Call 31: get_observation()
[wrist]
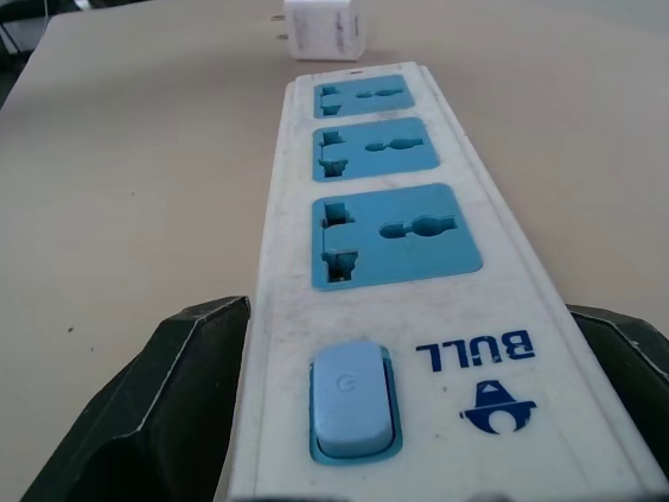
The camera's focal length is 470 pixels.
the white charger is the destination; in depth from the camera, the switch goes farther
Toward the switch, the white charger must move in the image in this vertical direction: down.
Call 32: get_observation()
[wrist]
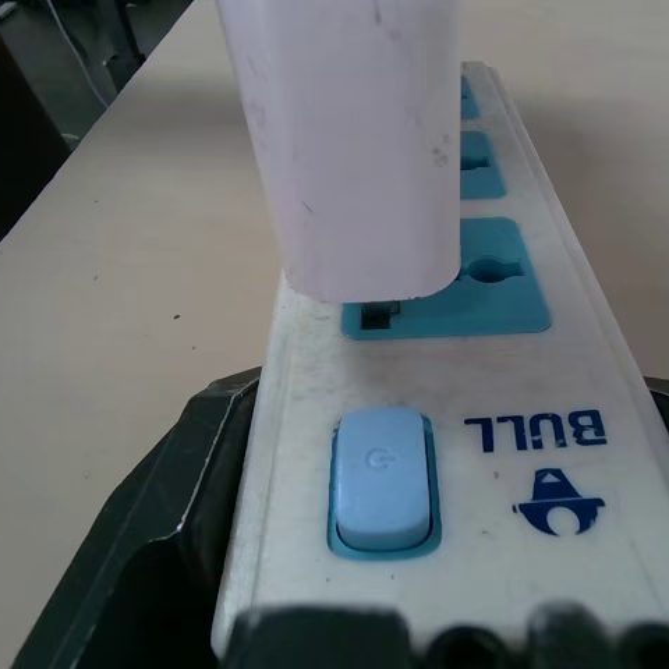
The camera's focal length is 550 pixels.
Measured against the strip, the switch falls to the left in the image.
